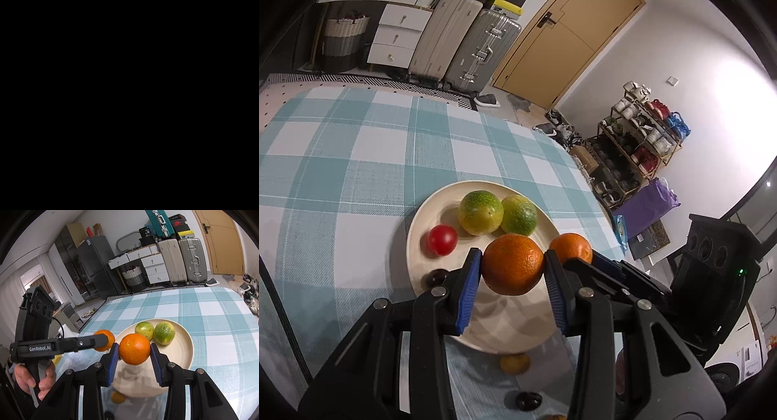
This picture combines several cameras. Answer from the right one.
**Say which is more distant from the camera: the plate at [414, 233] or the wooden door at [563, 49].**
The wooden door

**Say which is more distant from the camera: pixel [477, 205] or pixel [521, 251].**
Pixel [477, 205]

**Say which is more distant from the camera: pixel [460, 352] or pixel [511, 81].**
Pixel [511, 81]

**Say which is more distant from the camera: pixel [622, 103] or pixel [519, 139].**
Pixel [622, 103]

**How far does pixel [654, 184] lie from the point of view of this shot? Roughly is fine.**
~53 inches

